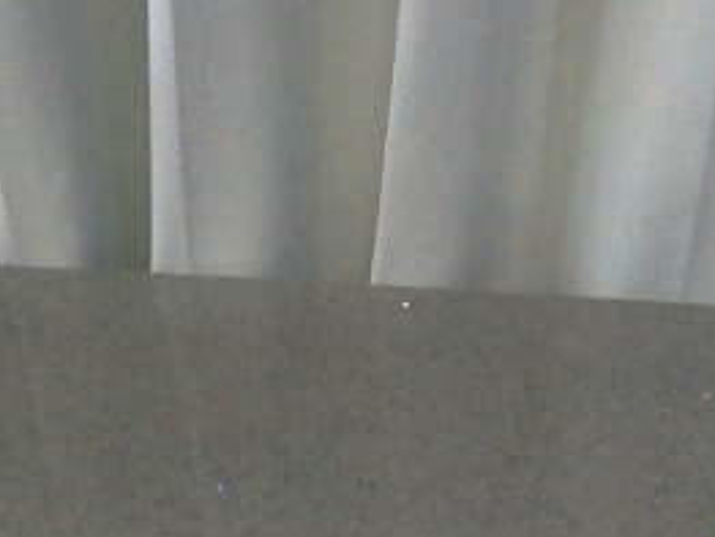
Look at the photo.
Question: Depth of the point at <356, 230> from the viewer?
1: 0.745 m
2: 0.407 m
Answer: 1: 0.745 m

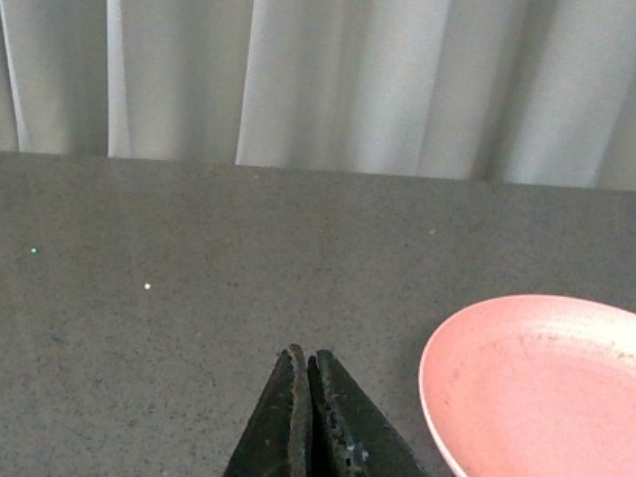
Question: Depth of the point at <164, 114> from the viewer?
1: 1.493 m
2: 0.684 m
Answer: 2: 0.684 m

